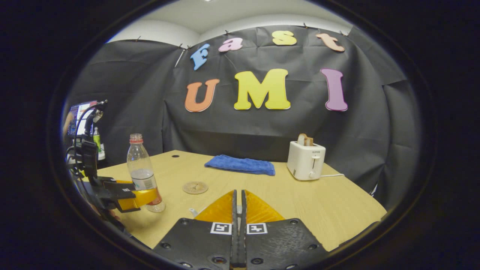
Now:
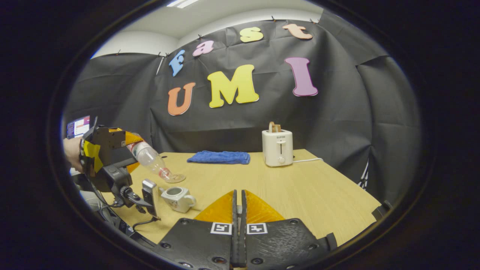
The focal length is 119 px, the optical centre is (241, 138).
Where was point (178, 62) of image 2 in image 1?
[201, 56]
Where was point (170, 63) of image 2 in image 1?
[192, 56]
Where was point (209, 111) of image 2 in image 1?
[232, 112]
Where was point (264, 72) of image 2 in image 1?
[298, 80]
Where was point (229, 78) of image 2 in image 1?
[260, 81]
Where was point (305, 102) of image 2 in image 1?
[333, 116]
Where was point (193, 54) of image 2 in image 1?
[219, 49]
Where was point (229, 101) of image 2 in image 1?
[257, 105]
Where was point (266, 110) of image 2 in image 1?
[296, 120]
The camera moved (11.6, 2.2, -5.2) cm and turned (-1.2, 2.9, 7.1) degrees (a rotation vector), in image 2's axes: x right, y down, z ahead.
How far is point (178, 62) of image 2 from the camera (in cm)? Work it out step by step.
Match in image 1: (201, 56)
Lens distortion: too large to triangulate
Depth by eye ≈ 91.3 cm
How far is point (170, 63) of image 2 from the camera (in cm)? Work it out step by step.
Match in image 1: (192, 56)
Lens distortion: too large to triangulate
Depth by eye ≈ 95.5 cm
